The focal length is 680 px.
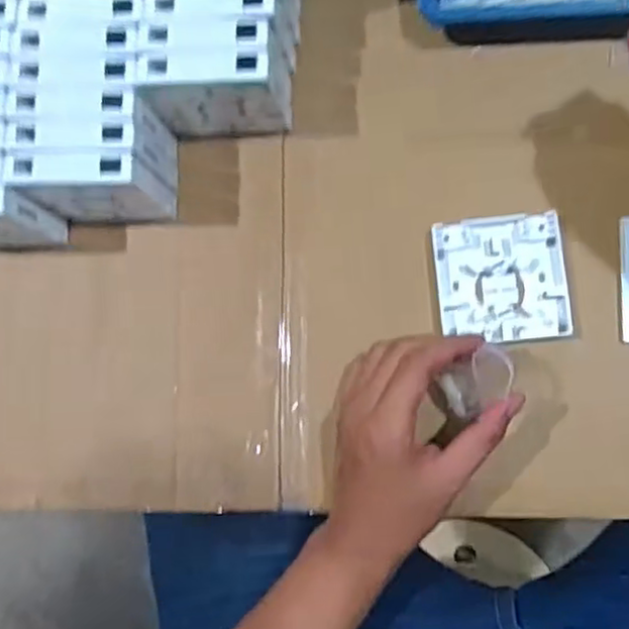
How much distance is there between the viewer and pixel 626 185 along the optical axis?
0.46 m

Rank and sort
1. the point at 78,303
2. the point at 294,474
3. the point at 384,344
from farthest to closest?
1. the point at 78,303
2. the point at 294,474
3. the point at 384,344

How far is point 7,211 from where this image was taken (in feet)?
1.48

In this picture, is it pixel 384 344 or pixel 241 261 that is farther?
pixel 241 261

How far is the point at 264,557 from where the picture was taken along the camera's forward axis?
1.565ft

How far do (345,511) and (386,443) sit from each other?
5.8cm

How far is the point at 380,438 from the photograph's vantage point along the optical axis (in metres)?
0.39

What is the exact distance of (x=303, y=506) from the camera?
48.0 cm

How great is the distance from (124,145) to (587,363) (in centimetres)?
33.9

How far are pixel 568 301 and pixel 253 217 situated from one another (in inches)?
9.23

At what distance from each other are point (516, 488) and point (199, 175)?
32.2cm

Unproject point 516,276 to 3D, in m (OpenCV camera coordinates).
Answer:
(0.141, -0.027, 0.468)

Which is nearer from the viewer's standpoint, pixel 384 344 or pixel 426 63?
pixel 384 344

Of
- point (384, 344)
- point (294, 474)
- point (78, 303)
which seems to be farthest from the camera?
point (78, 303)

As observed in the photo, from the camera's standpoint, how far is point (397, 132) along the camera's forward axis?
498 mm

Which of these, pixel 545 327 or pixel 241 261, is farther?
pixel 241 261

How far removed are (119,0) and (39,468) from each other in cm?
34.1

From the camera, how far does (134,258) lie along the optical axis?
520mm

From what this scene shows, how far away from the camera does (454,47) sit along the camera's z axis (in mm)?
500

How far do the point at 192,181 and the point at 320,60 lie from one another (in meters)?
0.13

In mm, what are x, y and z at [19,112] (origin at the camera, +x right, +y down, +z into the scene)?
(-191, -132, 452)

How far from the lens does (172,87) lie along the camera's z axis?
0.44 m

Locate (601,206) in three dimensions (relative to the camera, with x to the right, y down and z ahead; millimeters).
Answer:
(201, -76, 465)
